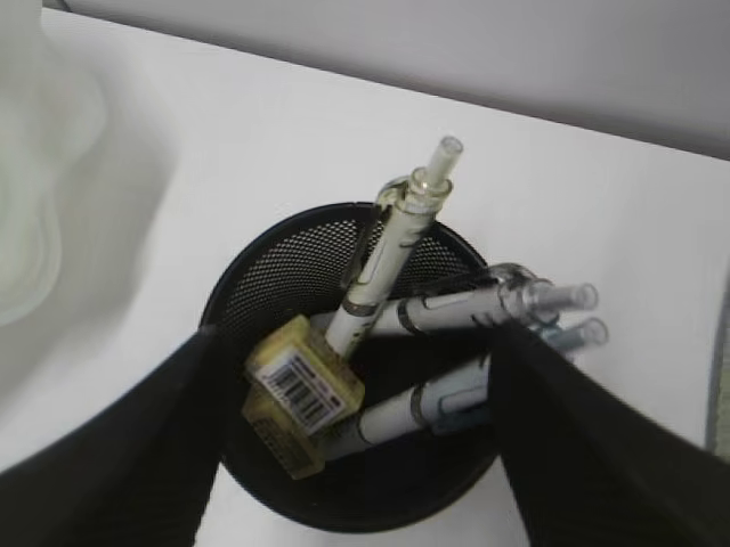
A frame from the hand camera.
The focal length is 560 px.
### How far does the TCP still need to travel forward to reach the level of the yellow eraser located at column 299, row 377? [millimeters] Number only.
37

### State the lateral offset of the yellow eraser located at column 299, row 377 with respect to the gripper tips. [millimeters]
18 left

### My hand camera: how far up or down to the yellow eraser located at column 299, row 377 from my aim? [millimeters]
29 down

